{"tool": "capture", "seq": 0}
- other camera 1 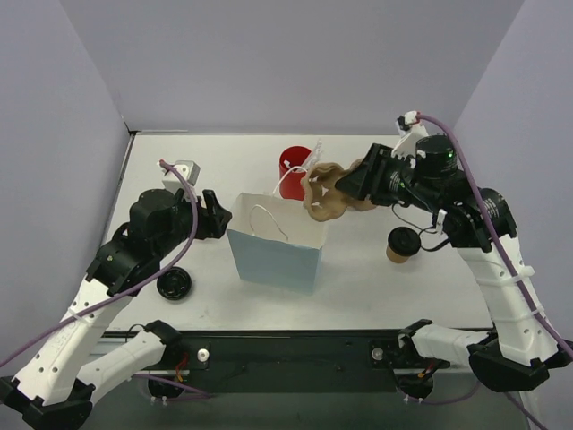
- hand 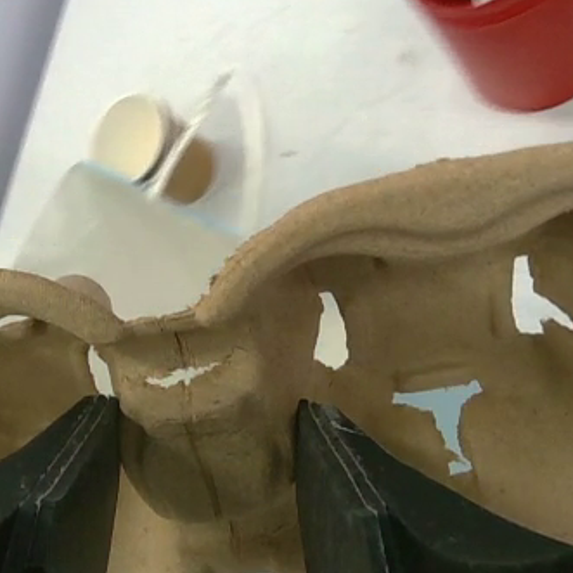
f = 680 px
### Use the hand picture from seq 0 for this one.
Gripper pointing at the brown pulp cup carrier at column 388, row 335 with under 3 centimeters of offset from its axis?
no

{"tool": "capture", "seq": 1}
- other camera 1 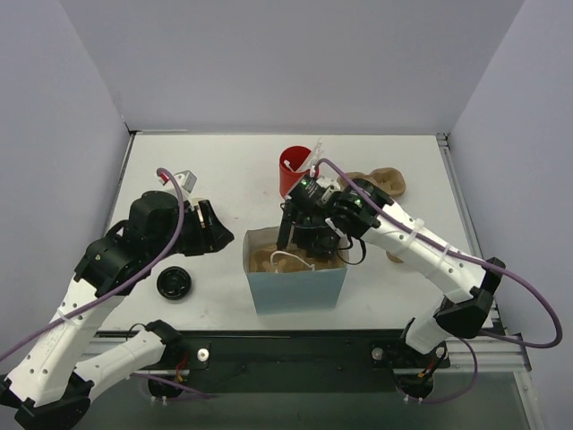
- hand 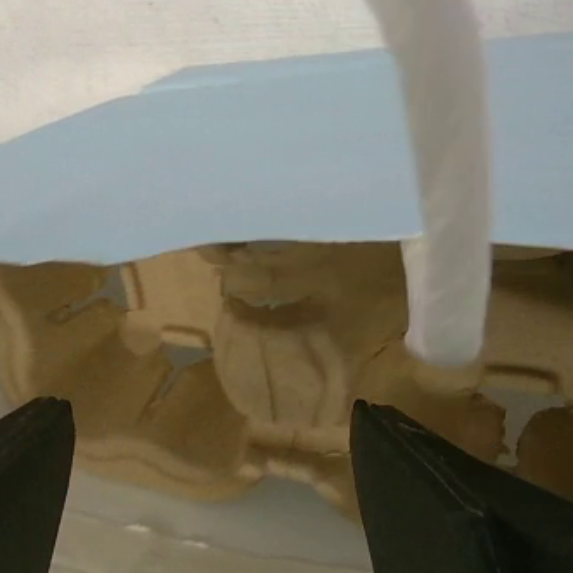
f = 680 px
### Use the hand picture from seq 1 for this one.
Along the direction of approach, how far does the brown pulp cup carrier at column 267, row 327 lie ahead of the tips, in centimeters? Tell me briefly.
1.9 centimeters along the approach axis.

